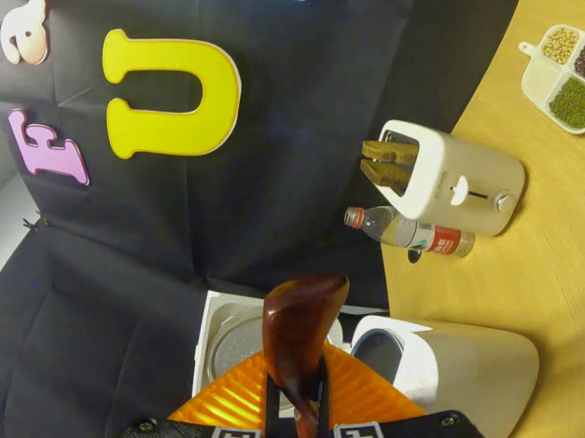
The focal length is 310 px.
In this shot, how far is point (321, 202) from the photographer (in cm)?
72.5

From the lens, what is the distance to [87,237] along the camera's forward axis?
1.02 metres

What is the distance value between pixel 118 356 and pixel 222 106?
879 millimetres

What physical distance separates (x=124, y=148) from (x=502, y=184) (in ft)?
2.61

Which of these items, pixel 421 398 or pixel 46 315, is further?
pixel 46 315

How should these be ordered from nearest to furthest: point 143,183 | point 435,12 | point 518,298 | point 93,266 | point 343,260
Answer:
point 518,298
point 435,12
point 143,183
point 343,260
point 93,266

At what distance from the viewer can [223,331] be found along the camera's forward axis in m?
0.43

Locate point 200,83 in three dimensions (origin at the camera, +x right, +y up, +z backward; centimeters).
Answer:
(-18.7, 31.1, -53.4)

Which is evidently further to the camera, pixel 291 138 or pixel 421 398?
pixel 291 138

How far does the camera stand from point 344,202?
2.357 ft

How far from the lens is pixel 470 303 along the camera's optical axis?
0.42 metres

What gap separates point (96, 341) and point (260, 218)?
72.6cm

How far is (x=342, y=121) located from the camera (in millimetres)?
572

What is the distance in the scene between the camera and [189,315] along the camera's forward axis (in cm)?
92.2

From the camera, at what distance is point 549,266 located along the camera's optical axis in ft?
0.89

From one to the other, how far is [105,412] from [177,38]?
111.0 centimetres

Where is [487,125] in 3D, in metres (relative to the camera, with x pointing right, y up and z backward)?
(0.357, 0.194, -0.443)

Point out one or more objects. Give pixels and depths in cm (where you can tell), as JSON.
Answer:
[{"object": "white toaster", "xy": [454, 181], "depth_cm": 33.0}, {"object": "wooden table", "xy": [579, 203]}, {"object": "wooden spoon", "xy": [300, 324], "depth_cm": 9.0}]
